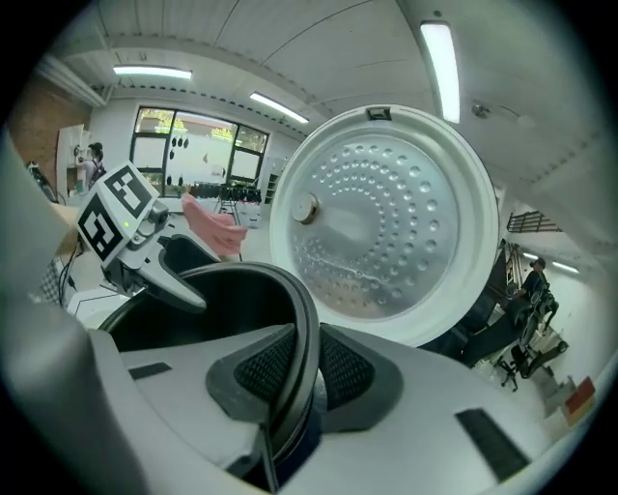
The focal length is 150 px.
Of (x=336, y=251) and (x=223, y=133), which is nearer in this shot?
(x=336, y=251)

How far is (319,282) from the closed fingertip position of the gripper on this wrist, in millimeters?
83

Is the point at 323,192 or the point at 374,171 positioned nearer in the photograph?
the point at 374,171

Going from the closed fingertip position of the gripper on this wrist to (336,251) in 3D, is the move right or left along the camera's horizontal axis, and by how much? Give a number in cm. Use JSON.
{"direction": "right", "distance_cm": 3.9}

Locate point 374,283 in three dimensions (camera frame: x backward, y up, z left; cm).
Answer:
(-13.6, -3.2, -6.4)

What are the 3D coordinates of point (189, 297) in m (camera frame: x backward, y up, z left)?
(-0.131, -0.051, 0.133)

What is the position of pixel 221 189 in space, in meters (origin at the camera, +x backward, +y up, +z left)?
(-2.426, 1.186, 1.685)

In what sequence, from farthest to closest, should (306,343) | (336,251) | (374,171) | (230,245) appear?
(230,245) → (336,251) → (374,171) → (306,343)

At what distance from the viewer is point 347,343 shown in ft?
0.252

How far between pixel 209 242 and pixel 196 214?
32.9 centimetres

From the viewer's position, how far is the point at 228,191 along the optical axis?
2.522m

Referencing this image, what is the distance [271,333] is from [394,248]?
0.400 feet

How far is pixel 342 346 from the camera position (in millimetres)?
77

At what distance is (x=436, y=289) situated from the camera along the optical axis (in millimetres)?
93

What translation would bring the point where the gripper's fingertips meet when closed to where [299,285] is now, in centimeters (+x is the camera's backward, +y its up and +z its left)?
(-2.1, 2.3, 0.2)

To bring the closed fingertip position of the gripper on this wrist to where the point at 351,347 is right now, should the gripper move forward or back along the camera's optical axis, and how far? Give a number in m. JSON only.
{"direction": "back", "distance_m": 0.035}

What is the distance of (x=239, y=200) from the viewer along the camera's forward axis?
9.145 ft

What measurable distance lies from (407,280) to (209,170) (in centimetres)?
448.4

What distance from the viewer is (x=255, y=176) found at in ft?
12.840

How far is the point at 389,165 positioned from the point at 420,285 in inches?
4.43

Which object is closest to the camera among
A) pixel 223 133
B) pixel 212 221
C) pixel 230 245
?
pixel 212 221

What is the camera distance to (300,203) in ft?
0.627

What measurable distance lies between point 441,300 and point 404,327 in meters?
0.040

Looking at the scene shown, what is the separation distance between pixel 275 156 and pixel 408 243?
469.7 cm

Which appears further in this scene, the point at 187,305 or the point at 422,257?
the point at 187,305

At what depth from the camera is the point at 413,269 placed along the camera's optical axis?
10.9cm

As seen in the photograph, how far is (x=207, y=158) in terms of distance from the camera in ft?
9.319
